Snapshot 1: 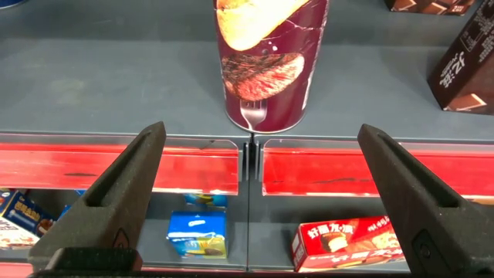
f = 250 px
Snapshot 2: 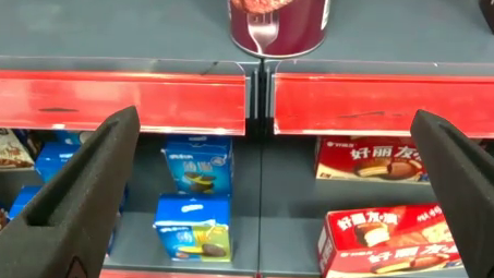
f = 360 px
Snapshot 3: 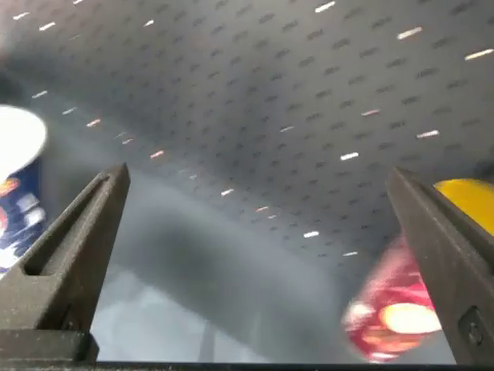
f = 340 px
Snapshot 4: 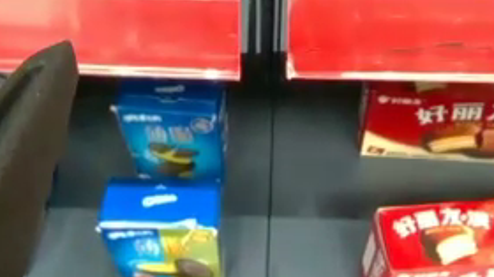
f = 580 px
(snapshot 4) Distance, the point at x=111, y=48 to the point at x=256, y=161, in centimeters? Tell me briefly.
Estimated: 41.0 cm.
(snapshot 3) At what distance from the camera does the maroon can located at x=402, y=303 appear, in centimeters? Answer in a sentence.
It's about 31.7 cm away.
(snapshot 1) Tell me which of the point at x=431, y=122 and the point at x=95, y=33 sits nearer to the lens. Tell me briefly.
Closer: the point at x=431, y=122
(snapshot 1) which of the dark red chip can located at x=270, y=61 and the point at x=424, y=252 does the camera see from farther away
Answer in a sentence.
The farther one is the dark red chip can located at x=270, y=61.
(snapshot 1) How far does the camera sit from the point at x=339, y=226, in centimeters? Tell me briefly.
Approximately 44.1 cm.
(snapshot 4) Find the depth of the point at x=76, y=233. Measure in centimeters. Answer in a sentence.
I'd say 60.2 cm.
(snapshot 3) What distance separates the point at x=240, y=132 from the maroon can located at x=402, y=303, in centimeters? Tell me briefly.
Straight line: 25.5 cm.
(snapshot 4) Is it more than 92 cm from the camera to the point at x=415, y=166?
no
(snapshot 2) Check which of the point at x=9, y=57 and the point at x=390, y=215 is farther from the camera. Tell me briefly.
Looks like the point at x=390, y=215.
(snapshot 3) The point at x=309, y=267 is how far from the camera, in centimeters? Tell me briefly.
Looks like 46.4 cm.
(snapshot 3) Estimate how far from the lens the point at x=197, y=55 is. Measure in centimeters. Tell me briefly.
39.1 cm, roughly.
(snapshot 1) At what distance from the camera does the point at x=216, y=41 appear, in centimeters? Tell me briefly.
Roughly 27.9 cm.
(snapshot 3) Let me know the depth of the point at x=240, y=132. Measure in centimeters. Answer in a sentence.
The camera is 41.8 cm from the point at x=240, y=132.
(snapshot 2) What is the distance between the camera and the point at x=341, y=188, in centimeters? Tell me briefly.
Roughly 62.2 cm.
